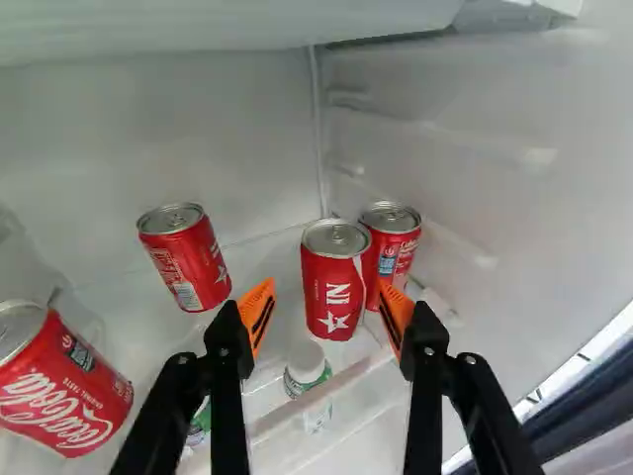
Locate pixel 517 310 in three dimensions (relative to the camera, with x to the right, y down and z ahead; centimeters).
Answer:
(15.6, 5.1, 19.0)

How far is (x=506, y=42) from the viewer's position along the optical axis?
14.0cm

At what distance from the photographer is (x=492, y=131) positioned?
0.164 m

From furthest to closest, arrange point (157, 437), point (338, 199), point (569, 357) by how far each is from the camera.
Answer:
point (338, 199) > point (569, 357) > point (157, 437)

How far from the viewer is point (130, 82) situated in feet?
0.797

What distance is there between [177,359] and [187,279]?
4.84 inches

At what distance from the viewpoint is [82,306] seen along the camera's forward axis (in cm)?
30.5

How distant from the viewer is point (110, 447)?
0.173 metres

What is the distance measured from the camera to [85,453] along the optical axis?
0.491ft

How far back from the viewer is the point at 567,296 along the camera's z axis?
6.20 inches

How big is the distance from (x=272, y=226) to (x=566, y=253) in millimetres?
350

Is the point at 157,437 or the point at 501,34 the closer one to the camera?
the point at 157,437

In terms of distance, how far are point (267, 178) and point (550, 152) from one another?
31.5 cm

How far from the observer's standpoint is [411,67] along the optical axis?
0.658 feet

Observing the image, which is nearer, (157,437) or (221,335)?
(157,437)

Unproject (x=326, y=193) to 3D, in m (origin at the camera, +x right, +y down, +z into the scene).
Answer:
(0.002, -0.091, 0.400)

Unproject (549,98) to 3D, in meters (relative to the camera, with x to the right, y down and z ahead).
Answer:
(0.130, -0.087, 0.133)

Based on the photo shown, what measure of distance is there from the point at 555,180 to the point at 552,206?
1.6 cm

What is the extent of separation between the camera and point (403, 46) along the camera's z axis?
200mm

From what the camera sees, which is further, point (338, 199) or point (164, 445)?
point (338, 199)

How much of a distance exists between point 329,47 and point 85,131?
0.289 metres

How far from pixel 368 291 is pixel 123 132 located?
12.57 inches

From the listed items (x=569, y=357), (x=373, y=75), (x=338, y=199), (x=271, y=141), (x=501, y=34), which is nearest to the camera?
(x=501, y=34)
